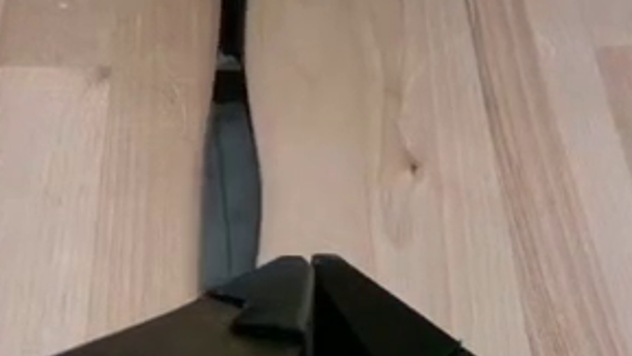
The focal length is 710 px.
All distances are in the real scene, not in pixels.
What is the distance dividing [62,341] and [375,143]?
0.126 metres

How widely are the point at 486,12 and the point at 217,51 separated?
0.108 metres

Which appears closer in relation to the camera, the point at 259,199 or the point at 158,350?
the point at 158,350

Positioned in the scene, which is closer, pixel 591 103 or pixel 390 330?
pixel 390 330

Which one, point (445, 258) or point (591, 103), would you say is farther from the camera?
point (591, 103)

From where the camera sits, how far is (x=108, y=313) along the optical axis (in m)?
0.220

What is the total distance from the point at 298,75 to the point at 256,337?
7.86 inches

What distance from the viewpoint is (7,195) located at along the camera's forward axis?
0.233 metres

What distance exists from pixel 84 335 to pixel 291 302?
0.496 ft

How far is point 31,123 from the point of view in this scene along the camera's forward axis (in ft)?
0.809

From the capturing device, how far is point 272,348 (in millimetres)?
73

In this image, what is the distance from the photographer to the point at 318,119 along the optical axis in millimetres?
260

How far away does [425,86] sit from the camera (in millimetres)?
271

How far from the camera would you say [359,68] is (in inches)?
10.70

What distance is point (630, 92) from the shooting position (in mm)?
280

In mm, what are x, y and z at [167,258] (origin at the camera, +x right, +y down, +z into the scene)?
(-49, 27, 230)

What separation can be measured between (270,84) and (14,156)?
3.81 inches

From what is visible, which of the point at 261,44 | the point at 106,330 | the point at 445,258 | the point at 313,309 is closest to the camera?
the point at 313,309

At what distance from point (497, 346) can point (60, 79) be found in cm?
17.8

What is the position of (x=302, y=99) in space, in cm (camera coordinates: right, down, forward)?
(-0.6, -2.9, 26.3)

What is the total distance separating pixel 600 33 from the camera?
0.291 meters

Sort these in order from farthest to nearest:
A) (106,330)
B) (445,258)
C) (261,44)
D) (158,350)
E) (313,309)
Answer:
1. (261,44)
2. (445,258)
3. (106,330)
4. (313,309)
5. (158,350)

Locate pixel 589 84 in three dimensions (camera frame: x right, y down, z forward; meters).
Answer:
(0.101, -0.035, 0.279)
